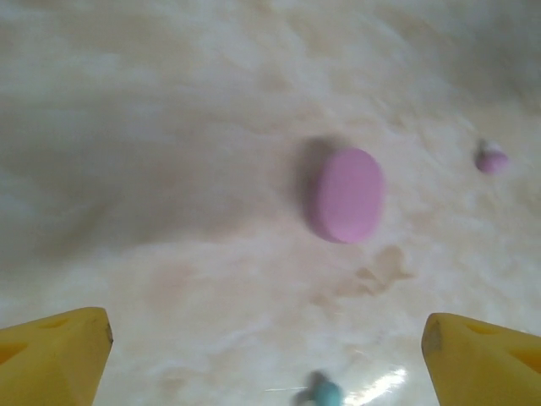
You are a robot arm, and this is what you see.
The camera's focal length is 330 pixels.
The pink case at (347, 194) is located 4.9 in from the end effector's fingertips.
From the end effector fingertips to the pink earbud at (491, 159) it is 9.7 in.
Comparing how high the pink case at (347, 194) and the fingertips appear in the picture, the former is higher.
